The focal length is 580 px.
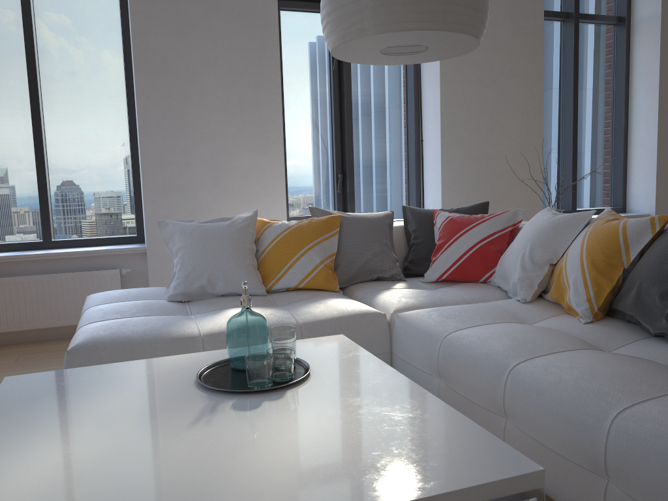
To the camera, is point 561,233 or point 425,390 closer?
point 425,390

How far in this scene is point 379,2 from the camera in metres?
1.81

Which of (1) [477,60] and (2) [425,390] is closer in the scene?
(2) [425,390]

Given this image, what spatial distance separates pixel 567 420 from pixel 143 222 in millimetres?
3387

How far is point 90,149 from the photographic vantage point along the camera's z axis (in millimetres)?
4211

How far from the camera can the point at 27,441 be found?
1287 millimetres

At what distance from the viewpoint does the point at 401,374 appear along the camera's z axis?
1.64m

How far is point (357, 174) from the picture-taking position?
16.2ft

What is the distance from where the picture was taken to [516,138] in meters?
4.88

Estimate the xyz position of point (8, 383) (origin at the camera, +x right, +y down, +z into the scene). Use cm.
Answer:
(-95, 39, 168)

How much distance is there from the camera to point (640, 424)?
1.37 m

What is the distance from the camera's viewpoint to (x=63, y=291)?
3.85 m

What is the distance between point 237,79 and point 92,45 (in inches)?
43.1

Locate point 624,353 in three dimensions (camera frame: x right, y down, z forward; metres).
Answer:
(0.95, 0.34, 1.90)

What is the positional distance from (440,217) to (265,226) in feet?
3.32

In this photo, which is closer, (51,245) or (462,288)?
(462,288)

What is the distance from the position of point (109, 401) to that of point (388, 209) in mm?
3778

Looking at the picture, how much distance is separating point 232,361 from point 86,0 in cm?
350

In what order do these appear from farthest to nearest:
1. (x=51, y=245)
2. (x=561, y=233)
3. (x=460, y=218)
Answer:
(x=51, y=245) > (x=460, y=218) > (x=561, y=233)

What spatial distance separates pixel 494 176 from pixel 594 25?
2102mm

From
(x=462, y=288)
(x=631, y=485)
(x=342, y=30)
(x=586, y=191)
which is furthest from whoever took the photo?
(x=586, y=191)

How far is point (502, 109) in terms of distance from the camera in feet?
15.8

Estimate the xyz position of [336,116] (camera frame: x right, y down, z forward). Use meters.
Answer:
(0.02, -1.11, 4.77)
